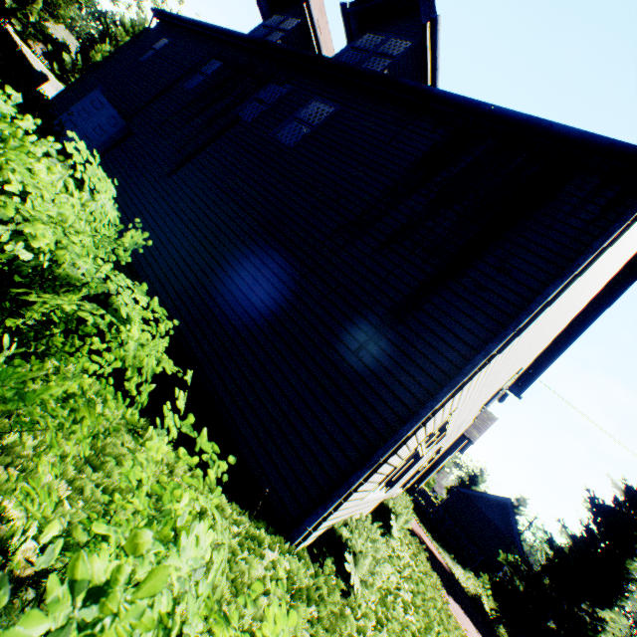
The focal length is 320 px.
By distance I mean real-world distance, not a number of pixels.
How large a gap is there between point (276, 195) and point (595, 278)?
21.3ft

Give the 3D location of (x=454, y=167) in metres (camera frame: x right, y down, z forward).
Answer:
(2.42, -2.69, 5.68)

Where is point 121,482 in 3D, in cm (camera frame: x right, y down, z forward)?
(-98, 82, 159)

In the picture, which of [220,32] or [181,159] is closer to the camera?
[181,159]

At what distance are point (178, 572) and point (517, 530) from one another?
3160 centimetres

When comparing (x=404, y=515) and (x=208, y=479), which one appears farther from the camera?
(x=404, y=515)

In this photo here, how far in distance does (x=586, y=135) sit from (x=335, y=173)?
4.04 metres

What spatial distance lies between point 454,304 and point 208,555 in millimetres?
4314

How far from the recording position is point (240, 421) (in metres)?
4.73

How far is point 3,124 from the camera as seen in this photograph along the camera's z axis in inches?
65.8

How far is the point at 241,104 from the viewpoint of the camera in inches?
356

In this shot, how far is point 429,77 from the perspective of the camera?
8.44m

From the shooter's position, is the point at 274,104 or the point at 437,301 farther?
the point at 274,104

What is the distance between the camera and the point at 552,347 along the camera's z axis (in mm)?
11633

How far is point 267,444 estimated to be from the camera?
14.6 ft

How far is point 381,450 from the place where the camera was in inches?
152

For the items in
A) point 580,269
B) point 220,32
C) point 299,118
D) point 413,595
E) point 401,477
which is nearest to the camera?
point 580,269

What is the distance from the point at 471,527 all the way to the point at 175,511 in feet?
103

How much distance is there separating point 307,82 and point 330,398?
848 cm

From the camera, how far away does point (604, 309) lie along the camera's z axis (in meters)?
10.3

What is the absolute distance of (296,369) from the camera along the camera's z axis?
4.84 meters

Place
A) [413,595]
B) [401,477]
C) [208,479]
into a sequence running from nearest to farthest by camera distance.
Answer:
[208,479] → [413,595] → [401,477]

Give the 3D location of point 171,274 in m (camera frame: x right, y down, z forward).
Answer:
(-3.08, -0.93, 6.68)
